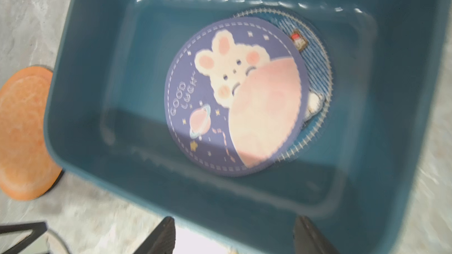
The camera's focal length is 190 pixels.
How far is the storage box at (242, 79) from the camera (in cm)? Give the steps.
Physical size ≈ 35.6 cm
Endpoints: (61, 41), (428, 118)
Apparent size = √((428 - 61)² + (118 - 41)²) = 375 px
Distance = focal length × physical size / apparent size = 190 × 35.6 / 375 = 18.0 cm
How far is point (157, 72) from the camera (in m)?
0.26
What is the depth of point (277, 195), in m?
0.21
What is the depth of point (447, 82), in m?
0.18
